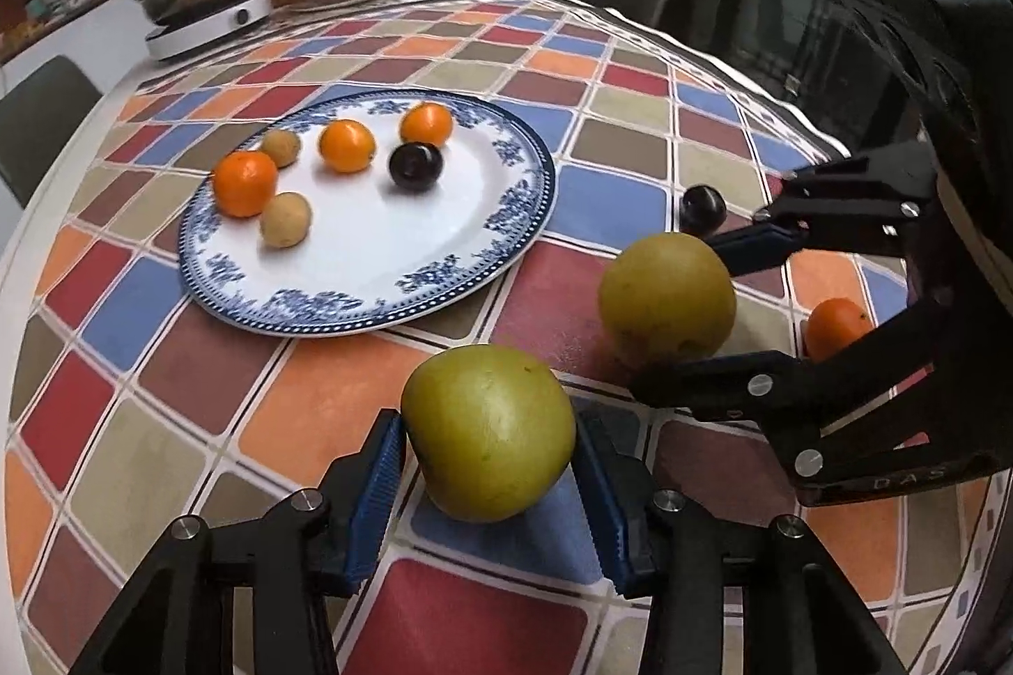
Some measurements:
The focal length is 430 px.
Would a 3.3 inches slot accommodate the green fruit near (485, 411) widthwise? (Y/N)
Y
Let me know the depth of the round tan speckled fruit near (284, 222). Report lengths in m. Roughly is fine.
Its depth is about 0.19 meters.
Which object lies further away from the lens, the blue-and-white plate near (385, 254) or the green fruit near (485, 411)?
The blue-and-white plate, I'd say.
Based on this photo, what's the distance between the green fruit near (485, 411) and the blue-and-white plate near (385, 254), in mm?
Around 120 millimeters.
